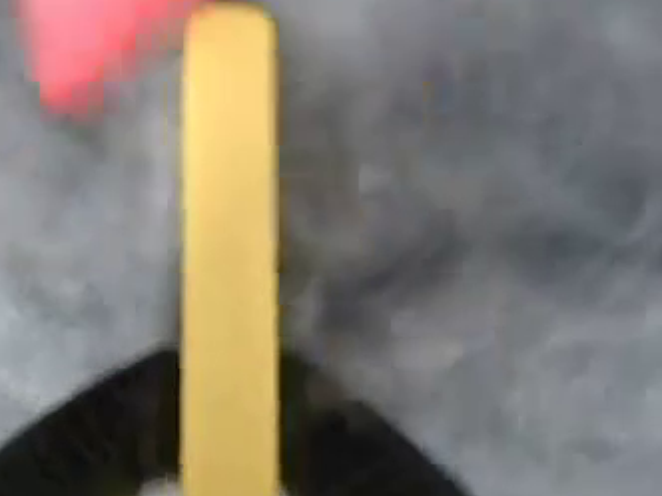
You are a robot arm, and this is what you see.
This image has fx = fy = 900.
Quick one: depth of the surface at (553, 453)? ~5.4 in
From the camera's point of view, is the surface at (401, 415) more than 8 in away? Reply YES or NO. NO
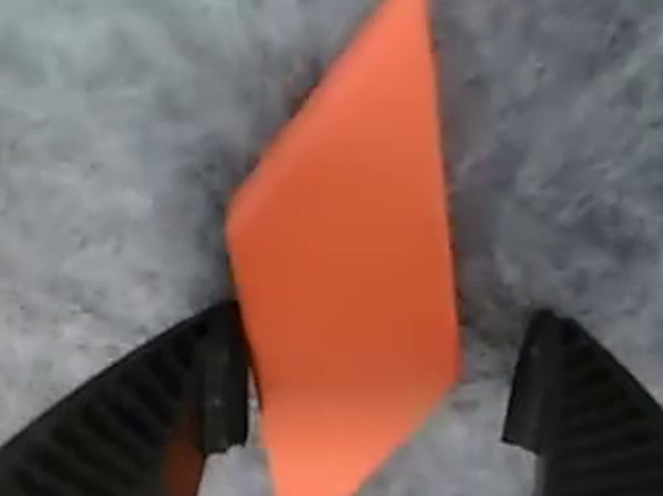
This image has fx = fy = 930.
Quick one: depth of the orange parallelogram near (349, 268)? ~4.7 in
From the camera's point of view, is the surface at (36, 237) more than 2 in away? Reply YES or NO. YES
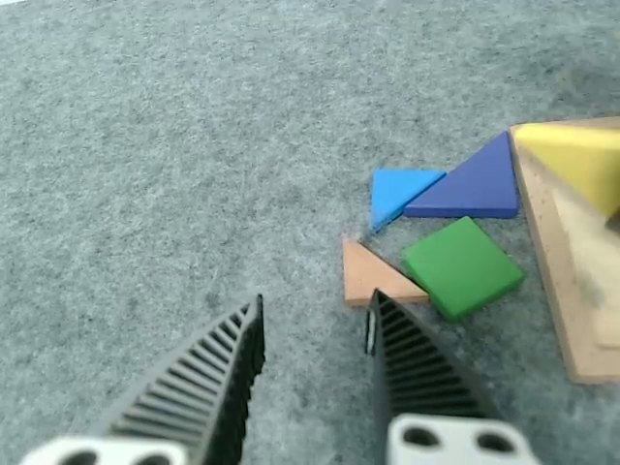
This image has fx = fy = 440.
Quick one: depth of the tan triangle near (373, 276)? ~7.0 in
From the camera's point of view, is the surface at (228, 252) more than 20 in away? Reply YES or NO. NO
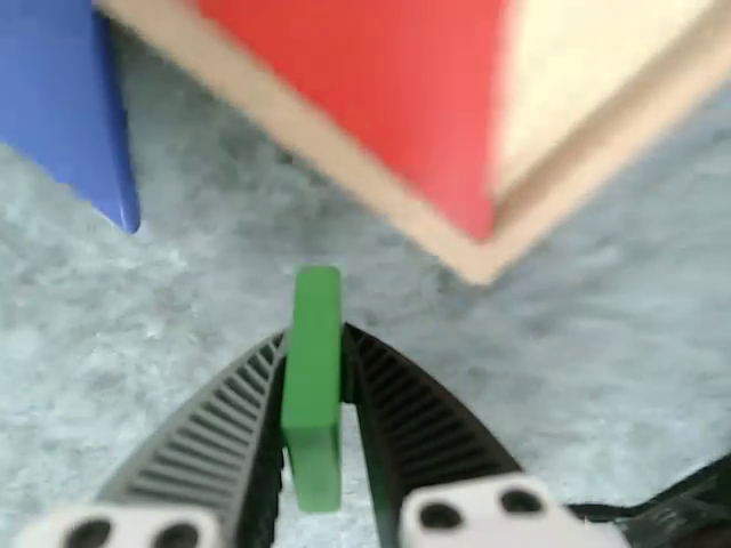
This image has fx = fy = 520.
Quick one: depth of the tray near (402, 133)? ~4.8 in
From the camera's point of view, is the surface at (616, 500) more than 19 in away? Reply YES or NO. NO
